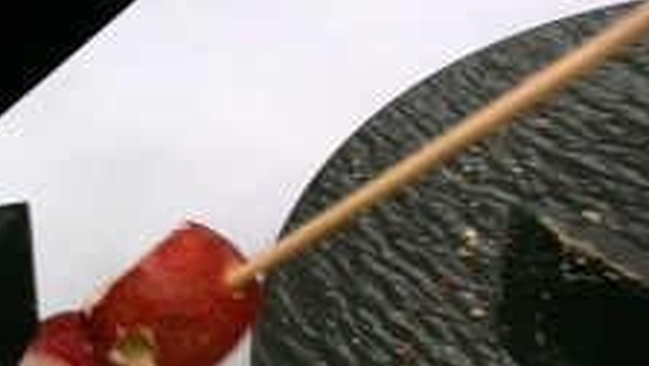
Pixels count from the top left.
Is the spot at pixel (525, 262) located more distant from the camera compared to the spot at pixel (237, 129)? Format: JSON
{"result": false}
what is the distance from camera to the spot at pixel (138, 140) minus the distance to the spot at pixel (272, 297)
Give it in cm. No need to be exact. Format: JSON
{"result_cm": 14}
Using depth, how far is the spot at pixel (237, 129) from the spot at pixel (138, 140)? Give it in cm. No need to be exact. Format: JSON
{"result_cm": 7}
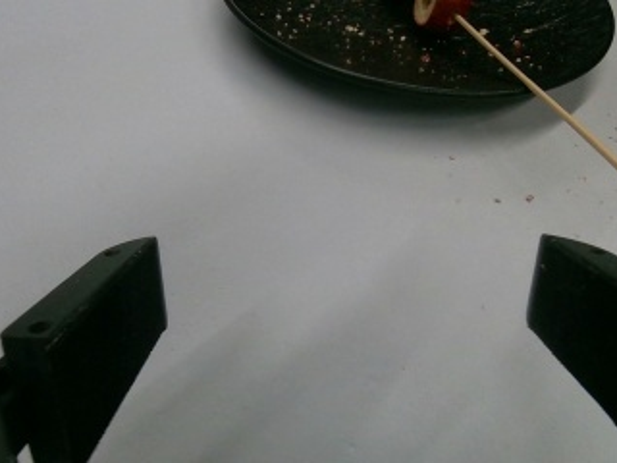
Is the spot at pixel (91, 234) located more distant from the camera compared to the spot at pixel (598, 176)? Format: JSON
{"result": false}
what is the distance from camera to the spot at pixel (471, 122) minus the distance to the spot at pixel (423, 249)
Give it in cm. No need to be exact. Format: JSON
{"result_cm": 4}
Using depth, how far is the spot at pixel (423, 249) from the spot at pixel (386, 176)? Give it in cm. No need to be exact. Format: JSON
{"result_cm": 4}
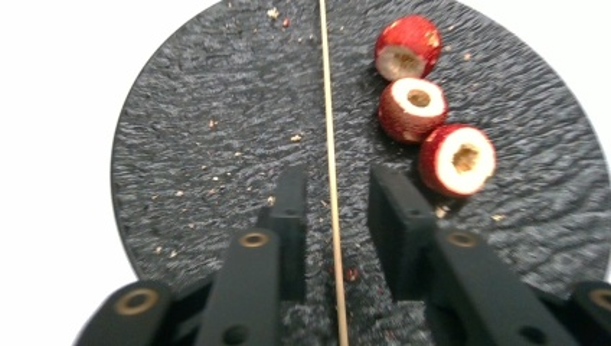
Is the spot at pixel (346, 313) located more distant from the camera compared to the spot at pixel (489, 69)? Format: JSON
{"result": false}
what is the distance from camera to the spot at pixel (166, 33) minus the distance to the spot at pixel (18, 110)
Give it in cm. No need to be exact. Format: JSON
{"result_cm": 3}
Using depth, how far is the spot at pixel (489, 69) from the spot at pixel (346, 313)? Give it in cm. No need to be exact. Format: JSON
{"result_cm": 14}
